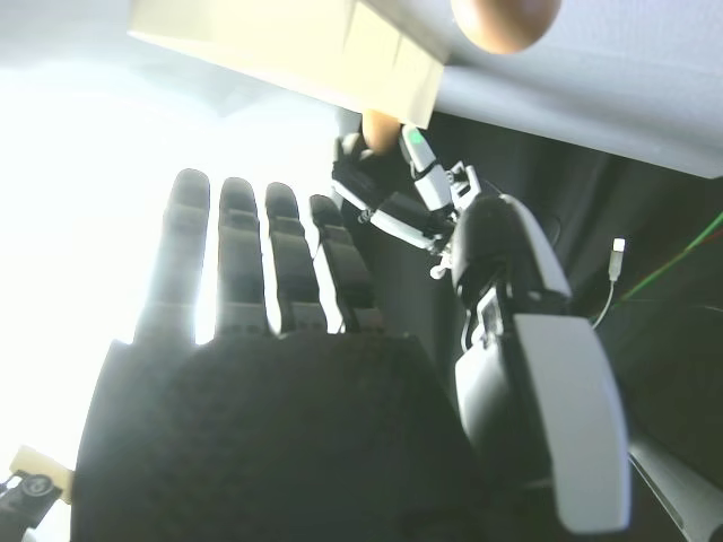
Operator: Along the viewing direction, how far away is the point at (355,49)? Answer in a sentence.
Robot: Measured from the camera, the point at (355,49) is 0.262m away.
Operator: Tell me how much more distant the point at (534,184) is than the point at (320,140). Answer in a sentence.
Robot: Relative to the point at (320,140), the point at (534,184) is further back by 0.120m.
Operator: Ranking the point at (650,107) and the point at (537,29) by distance from the camera, which comes out farther? Answer in a sentence.
Robot: Comparing the point at (650,107) with the point at (537,29), the object at greater depth is the point at (650,107).
